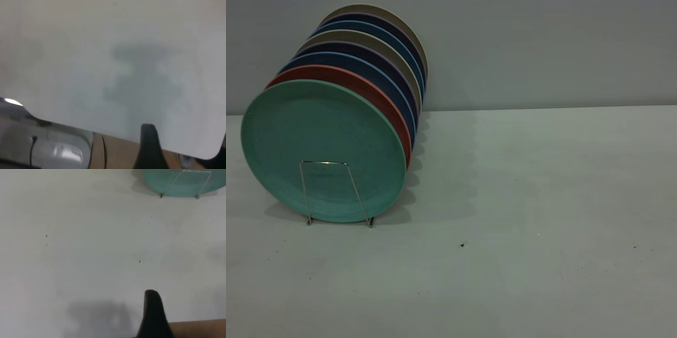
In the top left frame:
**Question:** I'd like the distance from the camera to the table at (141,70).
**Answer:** Roughly 44.2 centimeters from the viewpoint.

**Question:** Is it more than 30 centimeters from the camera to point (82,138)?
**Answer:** Yes

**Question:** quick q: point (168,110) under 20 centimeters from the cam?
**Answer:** No

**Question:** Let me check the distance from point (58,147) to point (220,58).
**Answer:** Looks like 38.7 centimeters.

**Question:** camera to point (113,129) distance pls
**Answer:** I'd say 45.8 centimeters.

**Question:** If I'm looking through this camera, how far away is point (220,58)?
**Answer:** 44.3 centimeters or so.

